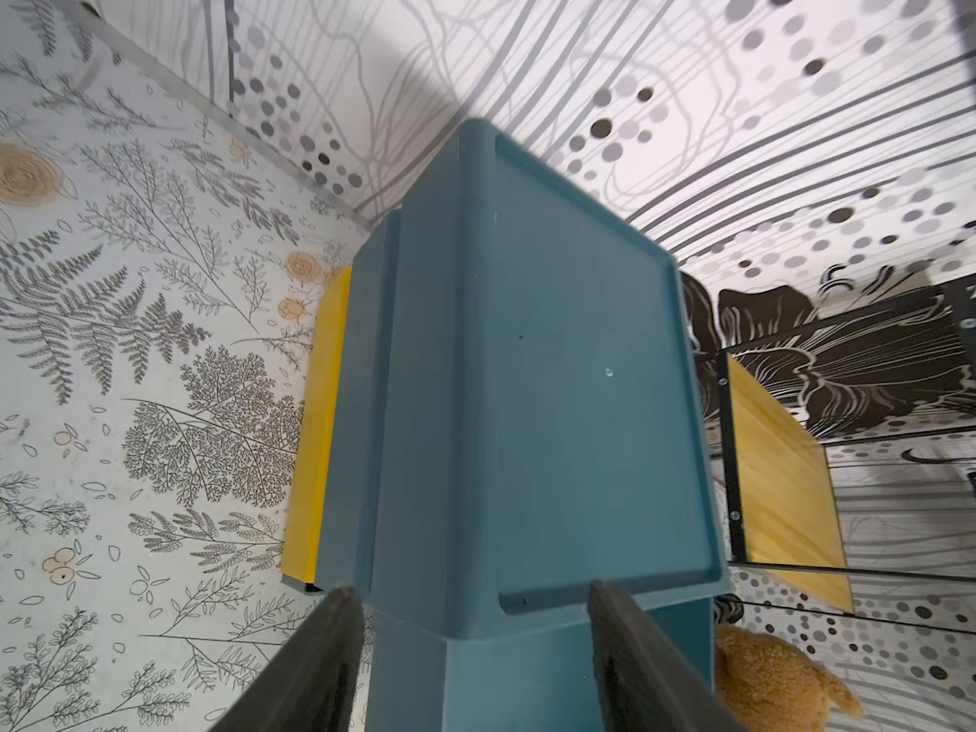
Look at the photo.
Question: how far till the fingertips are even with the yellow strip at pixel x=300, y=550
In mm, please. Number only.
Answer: 119

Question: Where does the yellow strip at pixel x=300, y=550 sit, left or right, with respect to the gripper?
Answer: left

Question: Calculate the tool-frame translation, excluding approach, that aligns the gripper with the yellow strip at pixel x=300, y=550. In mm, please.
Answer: 105 to the left; 124 down

